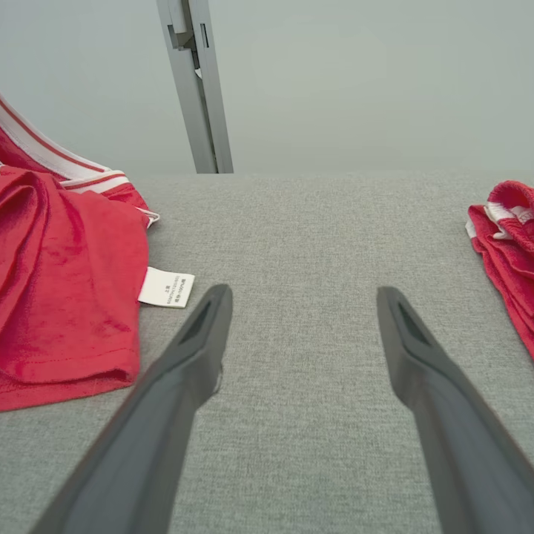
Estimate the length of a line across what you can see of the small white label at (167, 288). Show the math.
True size ≈ 3.0 cm
Edges: (143, 284), (189, 293)
Size in pixels = sqrt((189 - 143)^2 + (293 - 284)^2) = 47 px
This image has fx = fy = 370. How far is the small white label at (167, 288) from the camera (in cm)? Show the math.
Depth = focal length * true size / size in pixels = 370 * 3.0 / 47 = 23.6 cm
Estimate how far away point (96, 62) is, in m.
0.632
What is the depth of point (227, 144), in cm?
71.3
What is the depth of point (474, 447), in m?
0.062
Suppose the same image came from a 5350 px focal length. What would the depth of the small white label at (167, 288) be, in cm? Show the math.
Depth = focal length * true size / size in pixels = 5350 * 3.0 / 47 = 341.5 cm
